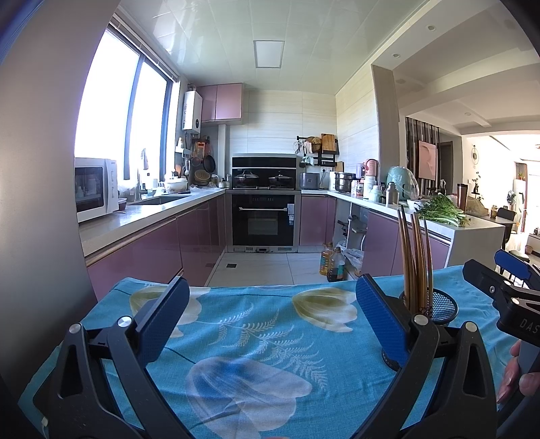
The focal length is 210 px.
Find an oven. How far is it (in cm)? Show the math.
Location: (263, 218)
Opposite edges: (225, 220), (299, 220)
Size in pixels = 299 − 225 = 74 px
Actual size ≈ 88.8 cm
Distance from the camera = focal length × actual size / size in pixels = 210 × 88.8 / 74 = 252.0 cm
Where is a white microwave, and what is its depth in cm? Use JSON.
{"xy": [96, 183], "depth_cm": 61.1}
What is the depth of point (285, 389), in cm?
18.4
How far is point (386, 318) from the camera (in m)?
0.072
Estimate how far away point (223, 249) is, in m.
2.520
